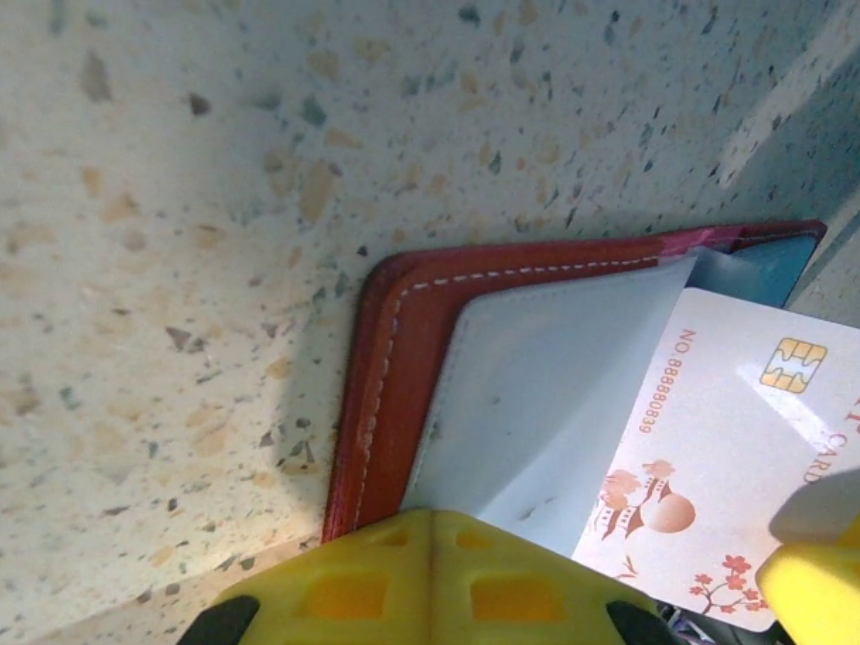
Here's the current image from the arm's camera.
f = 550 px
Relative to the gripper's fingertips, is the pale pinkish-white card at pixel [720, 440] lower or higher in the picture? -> higher
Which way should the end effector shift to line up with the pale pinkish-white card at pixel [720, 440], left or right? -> right
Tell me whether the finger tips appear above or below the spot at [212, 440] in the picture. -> below
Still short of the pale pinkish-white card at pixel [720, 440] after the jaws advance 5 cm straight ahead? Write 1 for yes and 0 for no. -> 0
